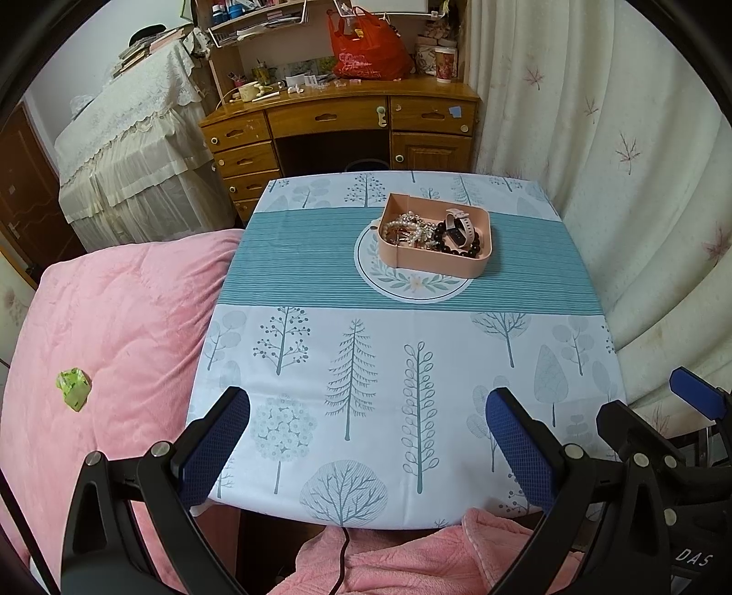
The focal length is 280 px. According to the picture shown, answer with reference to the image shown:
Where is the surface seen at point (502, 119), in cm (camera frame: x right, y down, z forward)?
(40.0, -55.3, 60.4)

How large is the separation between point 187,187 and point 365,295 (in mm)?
1214

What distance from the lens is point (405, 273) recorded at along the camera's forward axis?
42.7cm

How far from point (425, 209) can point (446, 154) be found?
747mm

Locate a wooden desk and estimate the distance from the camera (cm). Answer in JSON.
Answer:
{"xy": [339, 124], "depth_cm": 93.4}

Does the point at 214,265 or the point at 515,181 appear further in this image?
the point at 214,265

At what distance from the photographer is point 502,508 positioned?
242 mm

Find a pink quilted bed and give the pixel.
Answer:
(104,328)

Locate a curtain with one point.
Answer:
[641,183]

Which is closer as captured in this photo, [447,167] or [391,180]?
[391,180]

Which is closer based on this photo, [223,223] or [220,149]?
[220,149]

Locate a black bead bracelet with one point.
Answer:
(475,245)

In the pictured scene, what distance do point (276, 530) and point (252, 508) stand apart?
0.672 meters

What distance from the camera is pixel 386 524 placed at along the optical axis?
0.250m

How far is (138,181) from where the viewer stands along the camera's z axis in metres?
0.989

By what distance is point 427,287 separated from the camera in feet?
1.346

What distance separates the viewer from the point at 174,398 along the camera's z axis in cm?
48.2

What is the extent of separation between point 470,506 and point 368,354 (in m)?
0.236

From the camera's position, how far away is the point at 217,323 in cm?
40.9

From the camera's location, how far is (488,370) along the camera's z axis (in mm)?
336

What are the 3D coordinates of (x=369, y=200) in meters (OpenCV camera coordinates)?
(0.011, -0.217, 0.530)

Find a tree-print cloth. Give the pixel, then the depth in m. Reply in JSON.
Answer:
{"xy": [367, 366], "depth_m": 0.356}
